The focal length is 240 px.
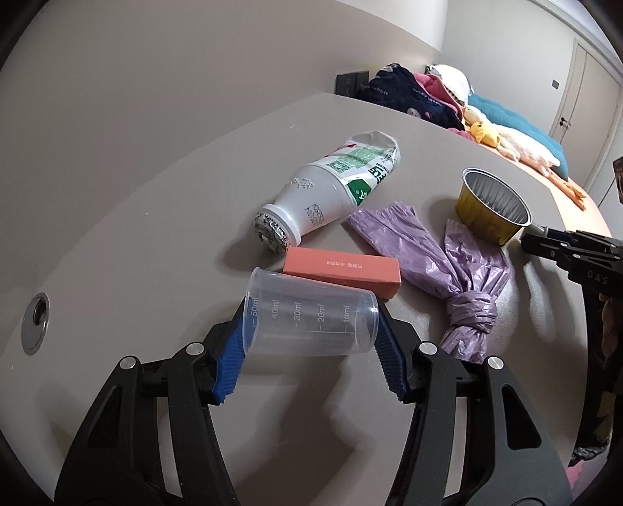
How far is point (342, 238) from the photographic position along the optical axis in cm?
17.2

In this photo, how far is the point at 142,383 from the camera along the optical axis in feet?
0.181

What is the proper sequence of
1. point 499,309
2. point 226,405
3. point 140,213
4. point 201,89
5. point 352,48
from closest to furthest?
point 226,405
point 499,309
point 140,213
point 201,89
point 352,48

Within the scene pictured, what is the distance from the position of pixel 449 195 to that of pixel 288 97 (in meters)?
0.305

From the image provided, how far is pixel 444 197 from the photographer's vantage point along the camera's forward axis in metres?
0.212

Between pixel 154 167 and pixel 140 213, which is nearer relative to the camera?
pixel 140 213

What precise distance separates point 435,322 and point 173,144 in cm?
30.3

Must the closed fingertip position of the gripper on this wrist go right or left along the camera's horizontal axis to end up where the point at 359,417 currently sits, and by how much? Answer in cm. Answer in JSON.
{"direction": "right", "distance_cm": 2.4}

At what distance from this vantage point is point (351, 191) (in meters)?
0.151

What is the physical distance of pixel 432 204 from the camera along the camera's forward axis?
0.669 feet

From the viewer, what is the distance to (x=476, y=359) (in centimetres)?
9.6

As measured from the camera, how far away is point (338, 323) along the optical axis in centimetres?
9.5

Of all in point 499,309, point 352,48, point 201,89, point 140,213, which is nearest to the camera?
point 499,309

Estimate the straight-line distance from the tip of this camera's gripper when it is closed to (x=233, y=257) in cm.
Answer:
6.7

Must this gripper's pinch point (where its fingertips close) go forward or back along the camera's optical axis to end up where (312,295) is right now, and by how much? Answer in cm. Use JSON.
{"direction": "back", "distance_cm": 3.2}

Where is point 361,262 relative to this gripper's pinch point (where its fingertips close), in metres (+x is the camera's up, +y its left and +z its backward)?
(0.027, -0.027, -0.003)

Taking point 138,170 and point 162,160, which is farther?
point 162,160

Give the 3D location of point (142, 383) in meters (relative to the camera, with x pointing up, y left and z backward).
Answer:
(-0.045, 0.056, -0.055)

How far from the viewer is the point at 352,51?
0.419 m

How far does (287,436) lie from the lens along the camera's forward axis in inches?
3.56

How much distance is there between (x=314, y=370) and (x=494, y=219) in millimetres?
178

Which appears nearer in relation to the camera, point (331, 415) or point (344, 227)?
point (331, 415)

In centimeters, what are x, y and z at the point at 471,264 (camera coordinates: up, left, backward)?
(-1.0, -11.1, -14.1)

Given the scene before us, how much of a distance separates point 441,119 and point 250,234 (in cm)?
54.5

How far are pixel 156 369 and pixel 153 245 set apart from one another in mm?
128

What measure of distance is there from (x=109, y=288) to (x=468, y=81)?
2.414 meters

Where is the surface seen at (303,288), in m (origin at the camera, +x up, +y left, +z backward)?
(-0.016, 0.004, -0.100)
